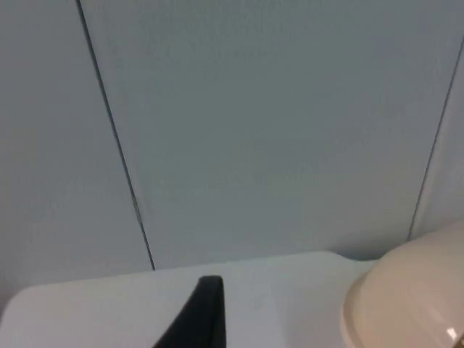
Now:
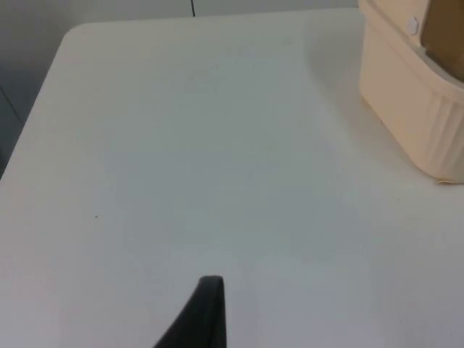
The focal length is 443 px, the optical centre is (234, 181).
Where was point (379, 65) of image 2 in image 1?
out of view
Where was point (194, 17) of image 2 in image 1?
[154, 271]
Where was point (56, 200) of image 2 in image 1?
out of view
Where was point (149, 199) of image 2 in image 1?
out of view
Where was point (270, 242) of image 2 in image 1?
out of view
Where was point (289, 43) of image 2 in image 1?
[260, 308]
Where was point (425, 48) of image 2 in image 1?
out of view
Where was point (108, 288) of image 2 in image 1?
out of view
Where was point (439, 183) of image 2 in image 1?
out of view
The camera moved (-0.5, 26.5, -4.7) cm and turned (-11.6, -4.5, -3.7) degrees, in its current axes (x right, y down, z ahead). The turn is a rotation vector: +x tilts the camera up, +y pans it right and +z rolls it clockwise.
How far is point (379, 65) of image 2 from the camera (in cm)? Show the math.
In image 1: out of view, so can't triangulate
Depth by eye ≈ 51.5 cm
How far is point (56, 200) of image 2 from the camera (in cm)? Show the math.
In image 1: out of view, so can't triangulate
Depth by eye ≈ 50.5 cm
